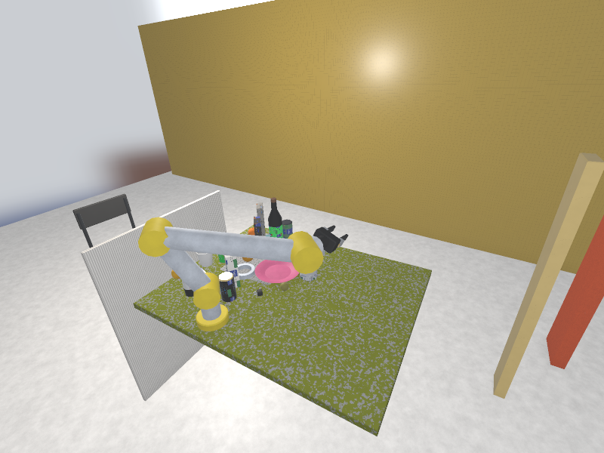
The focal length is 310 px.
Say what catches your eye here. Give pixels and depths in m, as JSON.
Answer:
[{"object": "box", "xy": [232, 268], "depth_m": 1.382}, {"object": "bottle", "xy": [275, 220], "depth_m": 1.630}, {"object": "plate", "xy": [275, 271], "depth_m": 1.534}]

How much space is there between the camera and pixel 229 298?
1.33 m

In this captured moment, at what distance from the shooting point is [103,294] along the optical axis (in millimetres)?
1515

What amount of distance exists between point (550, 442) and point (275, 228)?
1842 mm

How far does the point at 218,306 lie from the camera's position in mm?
1207

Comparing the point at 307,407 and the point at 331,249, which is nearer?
the point at 331,249

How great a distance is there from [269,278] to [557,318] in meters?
2.03

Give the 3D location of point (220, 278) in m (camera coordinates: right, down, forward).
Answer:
(-0.350, 0.221, 1.303)

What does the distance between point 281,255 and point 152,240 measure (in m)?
0.42

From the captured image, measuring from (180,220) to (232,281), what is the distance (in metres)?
0.73

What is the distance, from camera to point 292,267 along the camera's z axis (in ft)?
5.09

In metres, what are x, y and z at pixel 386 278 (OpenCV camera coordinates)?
(0.406, 0.251, 1.460)

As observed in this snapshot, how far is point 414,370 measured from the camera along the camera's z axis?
6.614 feet

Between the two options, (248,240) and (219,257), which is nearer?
(248,240)

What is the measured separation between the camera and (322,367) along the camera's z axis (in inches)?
40.92

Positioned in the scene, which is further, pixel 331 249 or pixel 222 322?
pixel 222 322

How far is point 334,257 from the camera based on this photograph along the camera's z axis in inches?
64.68

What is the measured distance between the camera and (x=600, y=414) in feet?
5.67
